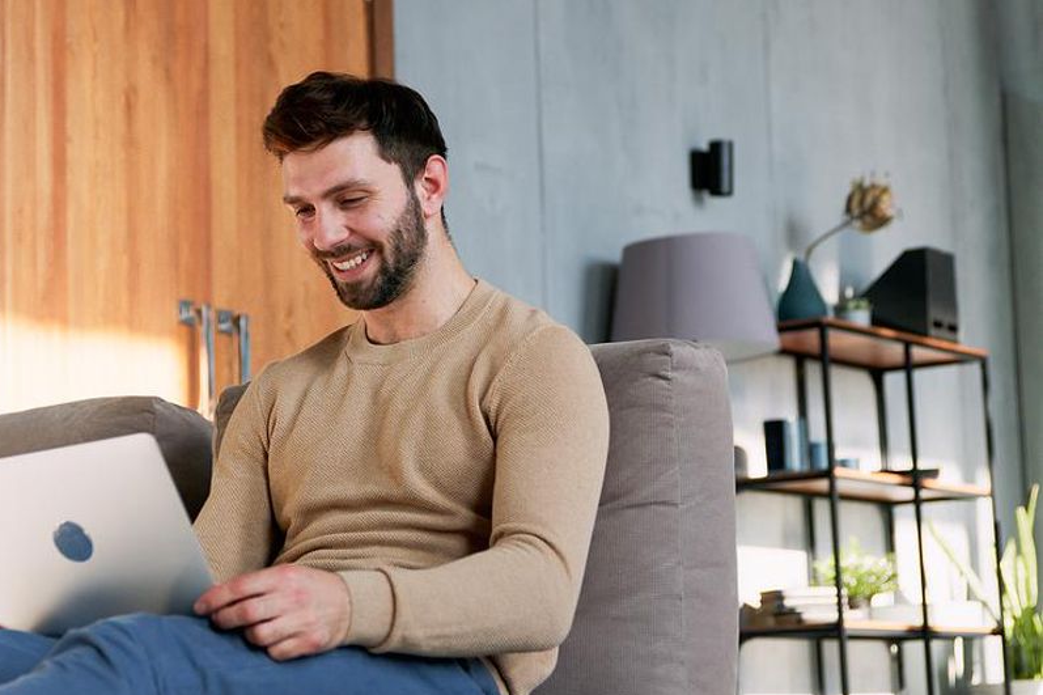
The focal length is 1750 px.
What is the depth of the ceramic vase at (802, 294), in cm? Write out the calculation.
Opposite edges: (800, 256), (800, 321)
Physical size ≈ 19.2 cm
Apparent size = 321 − 256 = 65 px
Distance from the camera = focal length × physical size / apparent size = 1750 × 19.2 / 65 = 516.9 cm
